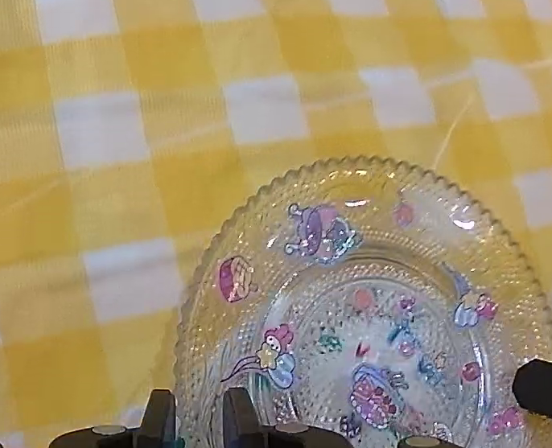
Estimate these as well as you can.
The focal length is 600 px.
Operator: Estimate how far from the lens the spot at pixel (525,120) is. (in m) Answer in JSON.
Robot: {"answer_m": 0.278}
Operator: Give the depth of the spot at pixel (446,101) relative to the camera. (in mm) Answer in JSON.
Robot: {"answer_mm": 263}
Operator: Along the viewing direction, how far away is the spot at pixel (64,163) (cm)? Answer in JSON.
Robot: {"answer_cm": 19.9}
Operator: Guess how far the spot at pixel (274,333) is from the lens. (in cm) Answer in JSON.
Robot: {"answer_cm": 17.8}
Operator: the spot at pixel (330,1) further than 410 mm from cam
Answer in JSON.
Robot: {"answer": false}
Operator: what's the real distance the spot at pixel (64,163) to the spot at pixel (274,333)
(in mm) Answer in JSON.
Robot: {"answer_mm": 93}
